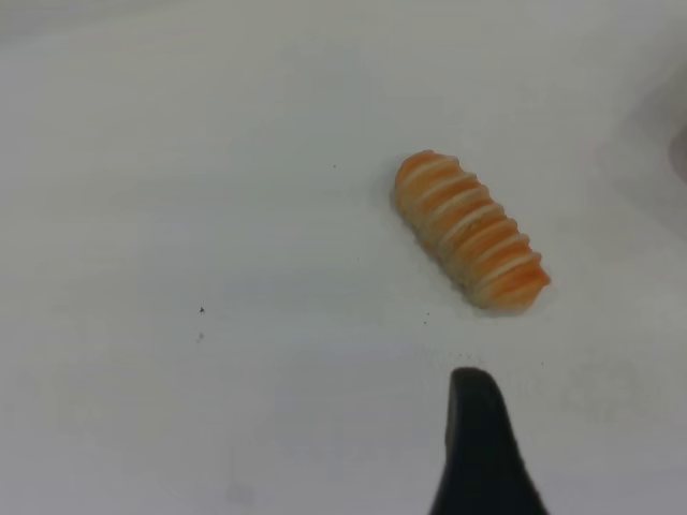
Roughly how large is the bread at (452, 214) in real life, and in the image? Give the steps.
Real size ≈ 14.5 cm
Opposite edges: (406, 159), (529, 305)
Apparent size = √((529 − 406)² + (305 − 159)²) = 191 px
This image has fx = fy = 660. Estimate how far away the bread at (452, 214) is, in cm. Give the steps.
Distance from the camera = focal length × real size / apparent size = 660 × 14.5 / 191 = 50.1 cm
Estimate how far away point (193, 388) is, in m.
0.458
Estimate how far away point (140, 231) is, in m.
0.512
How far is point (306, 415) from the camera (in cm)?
45.2
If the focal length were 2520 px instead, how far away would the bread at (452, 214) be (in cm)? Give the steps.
Distance from the camera = focal length × real size / apparent size = 2520 × 14.5 / 191 = 191.3 cm
